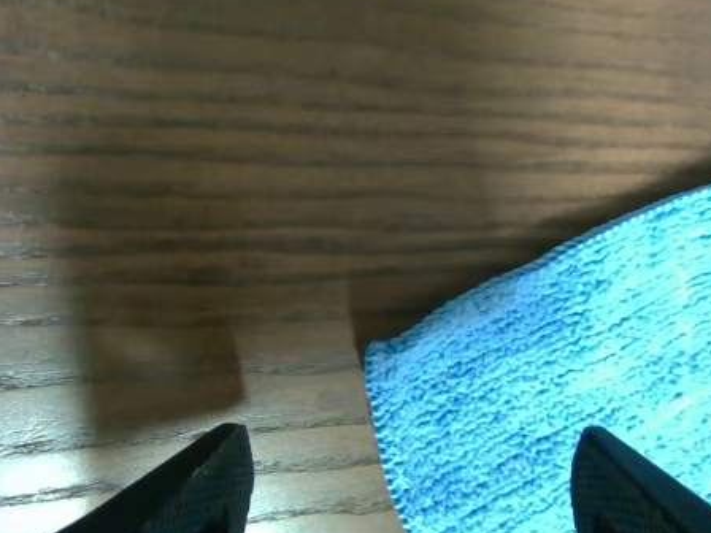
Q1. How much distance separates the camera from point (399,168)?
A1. About 11.4 cm.

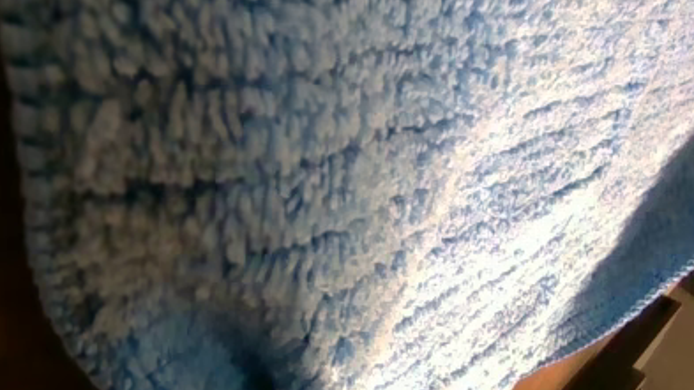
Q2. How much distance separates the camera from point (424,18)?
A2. About 7.6 cm.

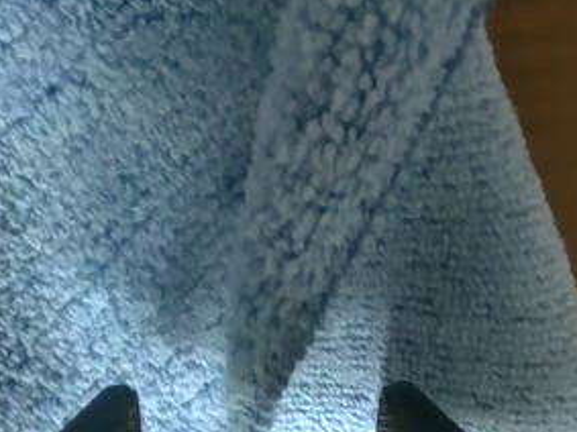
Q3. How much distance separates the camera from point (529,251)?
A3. About 9.8 cm.

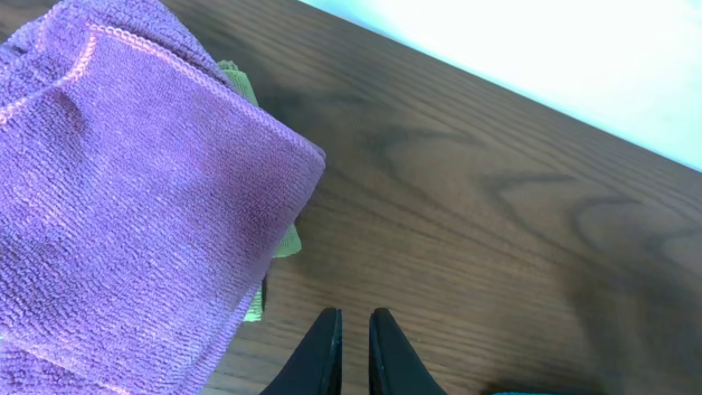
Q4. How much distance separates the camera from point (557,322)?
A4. About 30.7 cm.

